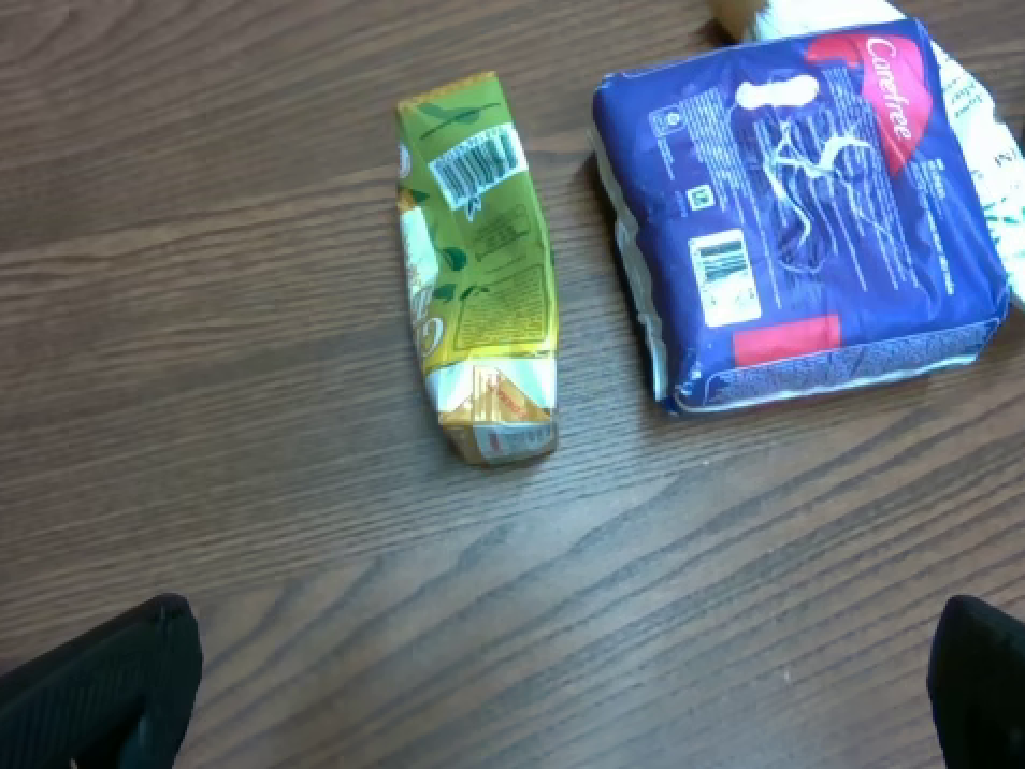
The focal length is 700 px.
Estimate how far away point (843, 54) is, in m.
0.251
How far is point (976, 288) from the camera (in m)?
0.237
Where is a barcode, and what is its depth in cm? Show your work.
Pixel: (486, 160)
Edge pixels: (441, 187), (519, 141)
Apparent size = √((519 − 441)² + (187 − 141)²) = 91 px
Actual size ≈ 3.3 cm
Depth = focal length × actual size / apparent size = 700 × 3.3 / 91 = 25.4 cm
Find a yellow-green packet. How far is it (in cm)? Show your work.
Pixel: (475, 239)
Edge pixels: (458, 83), (502, 463)
Apparent size = √((502 − 458)² + (463 − 83)²) = 383 px
Actual size ≈ 13.6 cm
Depth = focal length × actual size / apparent size = 700 × 13.6 / 383 = 24.9 cm
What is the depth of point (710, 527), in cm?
27.0
